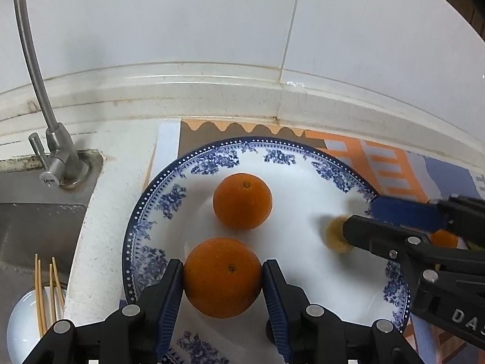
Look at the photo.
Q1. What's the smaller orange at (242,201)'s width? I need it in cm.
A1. 3.9 cm

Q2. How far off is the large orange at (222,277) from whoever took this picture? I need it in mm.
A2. 99 mm

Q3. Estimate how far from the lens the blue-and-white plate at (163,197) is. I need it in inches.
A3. 6.7 in

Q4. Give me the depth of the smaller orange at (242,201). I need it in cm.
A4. 14.9 cm

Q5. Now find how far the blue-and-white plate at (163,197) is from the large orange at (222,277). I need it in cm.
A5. 9.0 cm

